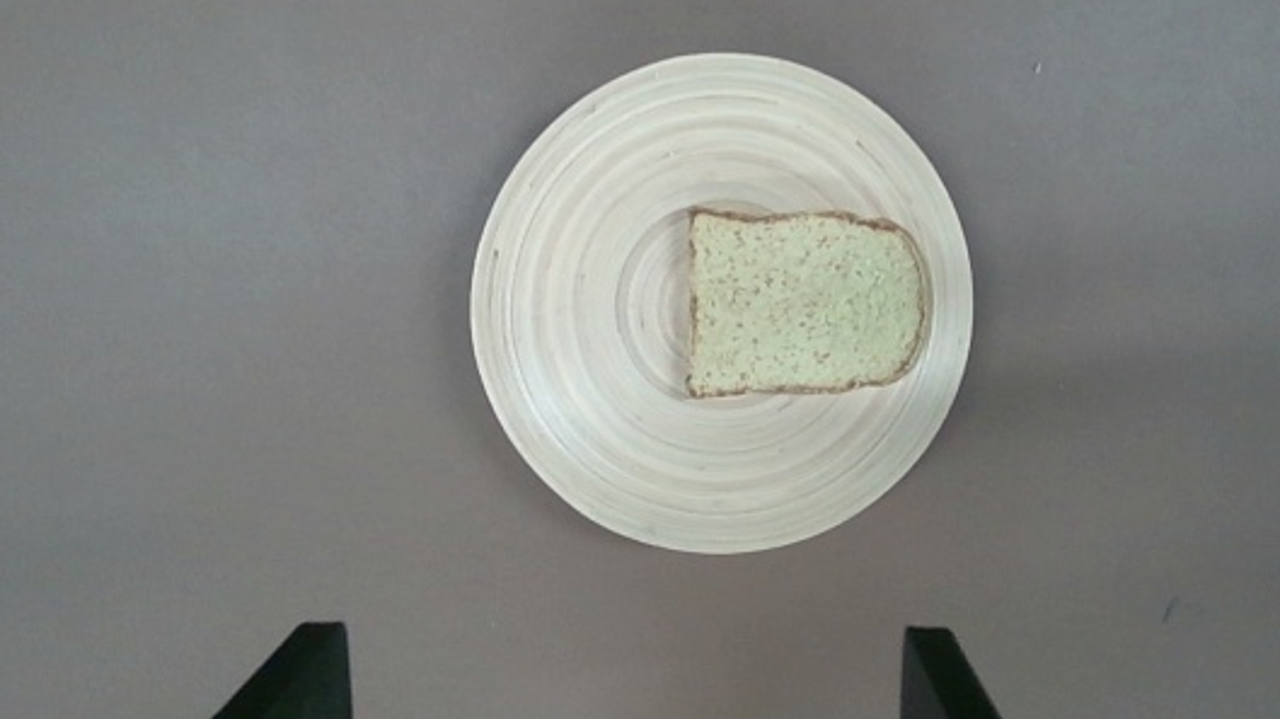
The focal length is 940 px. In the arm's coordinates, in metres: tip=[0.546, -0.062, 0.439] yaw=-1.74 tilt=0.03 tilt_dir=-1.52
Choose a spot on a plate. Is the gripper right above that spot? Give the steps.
Plate: pixel (744, 134)
Where the gripper would land: (647, 370)
Offset right in the picture ~ 0.063 m
Offset up in the picture ~ 0.146 m
Picture right, in the arm's axes = (cos(yaw), sin(yaw)) = (cos(-1.74), sin(-1.74)) = (-0.168, -0.986)
Picture up, in the arm's axes = (-sin(yaw), cos(yaw)) = (0.986, -0.168)
Move = offset right * picture right + offset up * picture up = 0.063 * (-0.168, -0.986) + 0.146 * (0.986, -0.168) = (0.133, -0.087) m
New position = tip + move = (0.546, -0.062) + (0.133, -0.087) = (0.679, -0.149) m
Length of the move = sqrt(0.133**2 + (-0.087)**2) = 0.159 m
Lined up (within 0.02 m)? 0.159 >= 0.02, so no
